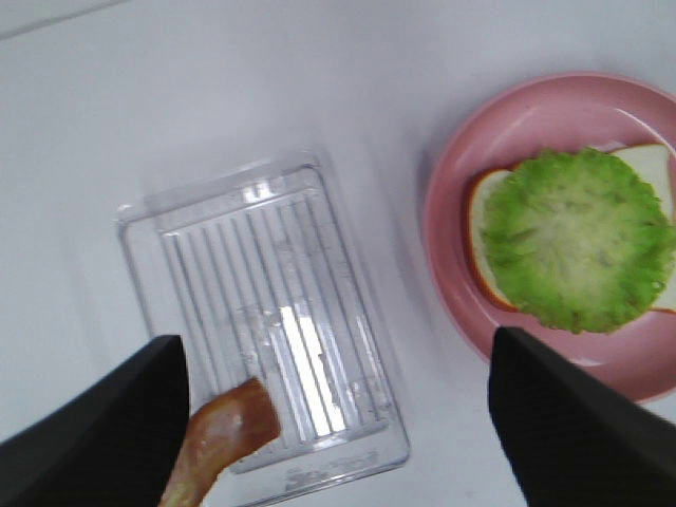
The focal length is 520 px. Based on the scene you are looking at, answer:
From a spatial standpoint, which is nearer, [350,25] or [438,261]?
[438,261]

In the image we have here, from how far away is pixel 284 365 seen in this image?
1.193 ft

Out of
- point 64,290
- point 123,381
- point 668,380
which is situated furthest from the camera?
point 64,290

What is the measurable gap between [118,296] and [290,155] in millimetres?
158

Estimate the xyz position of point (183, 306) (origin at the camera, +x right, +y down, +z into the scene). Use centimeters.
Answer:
(-10.8, 5.4, 36.9)

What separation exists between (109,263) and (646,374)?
368 mm

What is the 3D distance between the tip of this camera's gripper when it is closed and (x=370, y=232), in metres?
0.25

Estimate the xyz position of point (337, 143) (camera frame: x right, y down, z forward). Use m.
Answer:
(0.001, -0.062, 0.373)

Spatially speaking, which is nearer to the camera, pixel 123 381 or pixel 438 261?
pixel 123 381

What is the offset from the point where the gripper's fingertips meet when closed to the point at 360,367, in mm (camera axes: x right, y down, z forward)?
(17, 63, 240)

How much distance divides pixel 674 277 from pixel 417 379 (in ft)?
0.58

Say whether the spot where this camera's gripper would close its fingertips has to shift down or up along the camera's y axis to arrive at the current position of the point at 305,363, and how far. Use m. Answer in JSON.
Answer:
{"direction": "down", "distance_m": 0.061}

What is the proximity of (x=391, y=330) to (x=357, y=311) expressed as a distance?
2.7cm

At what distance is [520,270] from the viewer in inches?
13.13

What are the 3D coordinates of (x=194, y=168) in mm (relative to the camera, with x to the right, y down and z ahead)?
(-102, -44, 376)

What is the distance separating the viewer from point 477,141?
0.35m

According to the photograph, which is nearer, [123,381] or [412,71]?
[123,381]

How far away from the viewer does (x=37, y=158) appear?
380 millimetres

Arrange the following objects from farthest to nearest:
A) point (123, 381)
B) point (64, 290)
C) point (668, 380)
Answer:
1. point (64, 290)
2. point (668, 380)
3. point (123, 381)

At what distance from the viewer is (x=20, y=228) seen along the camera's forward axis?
1.237 feet

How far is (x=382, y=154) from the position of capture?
14.60 inches

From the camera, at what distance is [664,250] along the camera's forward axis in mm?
327

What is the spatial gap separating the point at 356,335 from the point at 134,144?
21.0cm

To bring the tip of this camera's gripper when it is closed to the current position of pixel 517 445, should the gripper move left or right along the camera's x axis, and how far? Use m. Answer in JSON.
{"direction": "right", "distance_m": 0.037}

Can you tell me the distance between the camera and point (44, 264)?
0.38 metres

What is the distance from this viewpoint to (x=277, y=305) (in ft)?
1.20

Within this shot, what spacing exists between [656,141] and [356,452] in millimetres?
289
